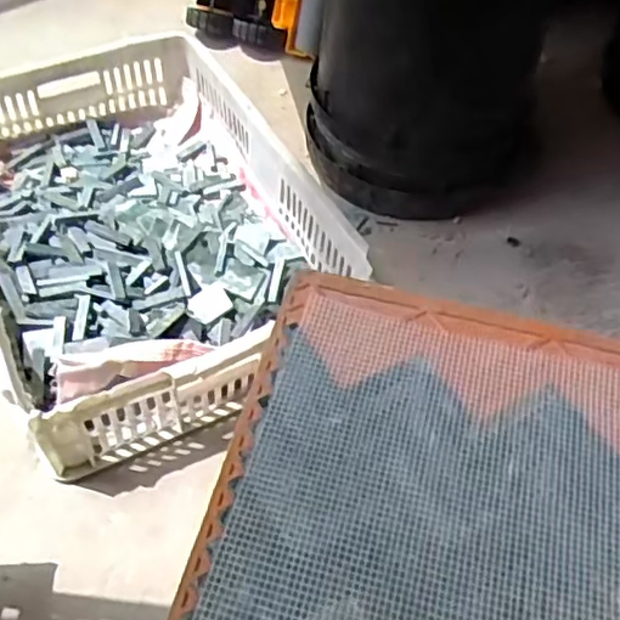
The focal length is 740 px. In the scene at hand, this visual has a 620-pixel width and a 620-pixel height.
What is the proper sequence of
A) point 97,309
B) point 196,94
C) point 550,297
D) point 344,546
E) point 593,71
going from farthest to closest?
point 593,71, point 196,94, point 550,297, point 97,309, point 344,546

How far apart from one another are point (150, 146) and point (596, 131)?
69.3 cm

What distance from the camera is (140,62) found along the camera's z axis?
3.367 ft

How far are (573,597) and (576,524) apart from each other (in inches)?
1.70

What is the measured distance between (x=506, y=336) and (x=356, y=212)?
539 millimetres

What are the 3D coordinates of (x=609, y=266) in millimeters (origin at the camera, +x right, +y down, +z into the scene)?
(410, -60, 1024)

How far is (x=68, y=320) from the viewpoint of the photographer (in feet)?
2.66

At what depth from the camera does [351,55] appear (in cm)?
90.0

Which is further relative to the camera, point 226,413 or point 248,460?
point 226,413

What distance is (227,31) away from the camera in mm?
1202

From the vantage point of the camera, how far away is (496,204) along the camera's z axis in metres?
1.05

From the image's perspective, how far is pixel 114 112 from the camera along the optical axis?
106.0cm

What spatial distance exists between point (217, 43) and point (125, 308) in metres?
0.58

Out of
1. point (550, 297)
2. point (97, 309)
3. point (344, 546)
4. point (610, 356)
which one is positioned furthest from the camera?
point (550, 297)

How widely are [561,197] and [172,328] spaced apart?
60.3cm

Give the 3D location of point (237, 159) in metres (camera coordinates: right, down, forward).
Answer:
(-0.101, -0.209, 1.025)

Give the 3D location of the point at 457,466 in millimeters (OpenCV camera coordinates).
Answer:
(92, 98, 473)

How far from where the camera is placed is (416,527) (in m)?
0.45

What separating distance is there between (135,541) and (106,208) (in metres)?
0.41

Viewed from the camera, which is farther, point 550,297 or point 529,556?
point 550,297

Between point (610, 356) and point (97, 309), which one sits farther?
point (97, 309)

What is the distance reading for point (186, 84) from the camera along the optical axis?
1.08 metres

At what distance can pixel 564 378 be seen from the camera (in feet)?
1.68
